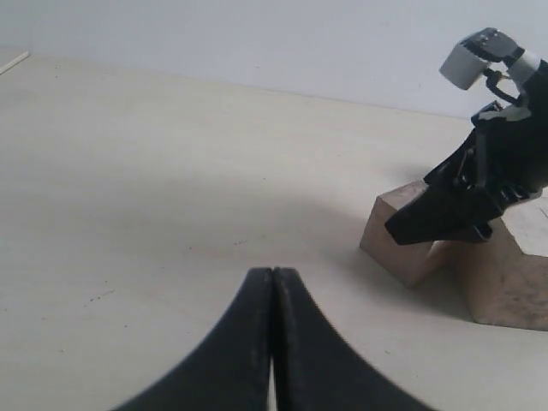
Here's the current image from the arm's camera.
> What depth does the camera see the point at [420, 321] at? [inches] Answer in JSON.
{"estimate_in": 13.0}
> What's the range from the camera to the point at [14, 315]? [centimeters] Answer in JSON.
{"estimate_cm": 29.6}
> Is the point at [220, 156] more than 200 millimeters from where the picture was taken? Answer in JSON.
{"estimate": true}
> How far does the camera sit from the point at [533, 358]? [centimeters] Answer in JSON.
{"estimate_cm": 31.2}
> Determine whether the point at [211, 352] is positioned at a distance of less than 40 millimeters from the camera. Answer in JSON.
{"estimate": false}
